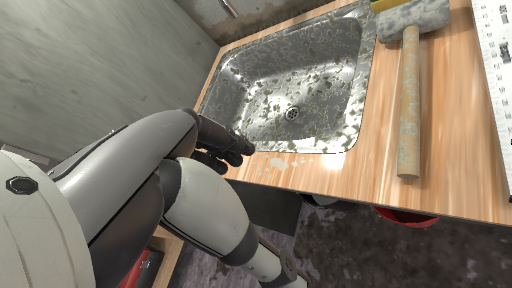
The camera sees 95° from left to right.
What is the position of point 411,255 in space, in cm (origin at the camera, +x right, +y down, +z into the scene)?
(66.7, 47.8, 100.2)

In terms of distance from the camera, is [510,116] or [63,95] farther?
[63,95]

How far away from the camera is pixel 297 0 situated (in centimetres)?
65.2

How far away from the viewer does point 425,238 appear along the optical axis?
998mm

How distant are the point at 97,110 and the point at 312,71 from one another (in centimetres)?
64.0

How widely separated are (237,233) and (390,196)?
331mm

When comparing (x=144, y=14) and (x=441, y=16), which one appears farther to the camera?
(x=144, y=14)

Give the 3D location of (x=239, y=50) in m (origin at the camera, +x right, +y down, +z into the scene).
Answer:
(-0.058, -0.329, 0.824)

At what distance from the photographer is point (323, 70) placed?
2.416 feet

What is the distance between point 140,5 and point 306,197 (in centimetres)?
102.6

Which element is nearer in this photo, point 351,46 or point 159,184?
point 159,184

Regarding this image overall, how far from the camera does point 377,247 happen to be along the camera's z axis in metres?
1.089

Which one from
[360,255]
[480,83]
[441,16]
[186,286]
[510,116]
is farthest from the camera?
[186,286]

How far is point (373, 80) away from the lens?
444 millimetres

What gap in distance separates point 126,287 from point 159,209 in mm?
1772

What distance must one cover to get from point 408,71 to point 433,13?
104 millimetres

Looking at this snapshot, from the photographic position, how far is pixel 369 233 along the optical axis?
3.718ft

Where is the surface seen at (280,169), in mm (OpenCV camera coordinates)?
(51, 53, 486)

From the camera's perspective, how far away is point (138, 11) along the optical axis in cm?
69.9

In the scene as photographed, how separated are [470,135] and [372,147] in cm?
12.2

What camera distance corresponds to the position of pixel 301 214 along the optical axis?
4.562 ft

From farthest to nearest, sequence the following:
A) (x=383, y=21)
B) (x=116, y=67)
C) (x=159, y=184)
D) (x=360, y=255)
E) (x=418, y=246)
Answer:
1. (x=360, y=255)
2. (x=418, y=246)
3. (x=116, y=67)
4. (x=383, y=21)
5. (x=159, y=184)

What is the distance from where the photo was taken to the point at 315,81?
74.5cm
